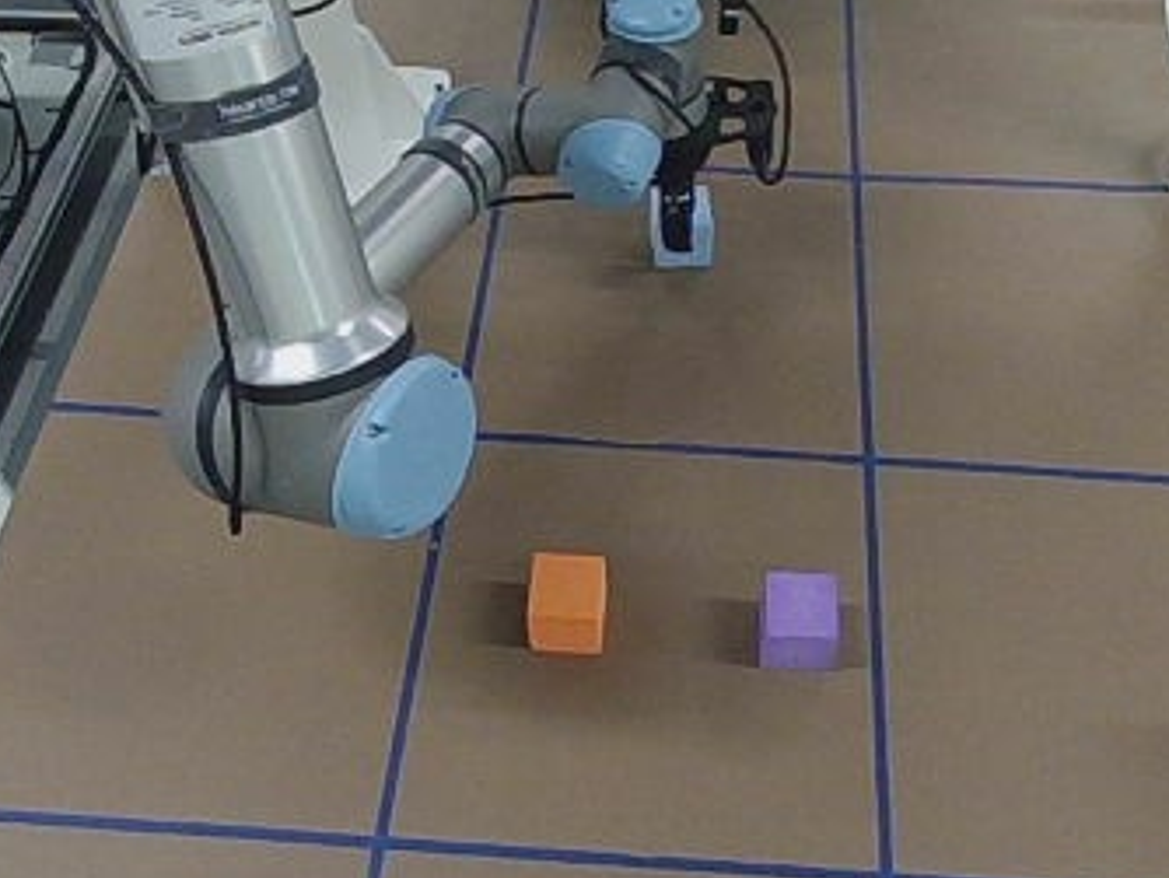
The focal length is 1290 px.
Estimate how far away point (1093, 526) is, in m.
1.188
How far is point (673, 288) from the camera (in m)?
1.356
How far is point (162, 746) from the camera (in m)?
1.062
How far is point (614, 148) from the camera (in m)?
1.027
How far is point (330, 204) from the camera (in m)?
0.733
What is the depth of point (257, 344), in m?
0.761
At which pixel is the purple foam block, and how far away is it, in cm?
(803, 606), 107.1 cm
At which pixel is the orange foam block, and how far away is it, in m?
(568, 596), 1.071 m
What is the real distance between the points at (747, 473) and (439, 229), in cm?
38.0
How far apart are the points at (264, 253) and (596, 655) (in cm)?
50.6
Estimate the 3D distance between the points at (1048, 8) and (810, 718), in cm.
104.3
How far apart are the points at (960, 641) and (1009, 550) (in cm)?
11.2
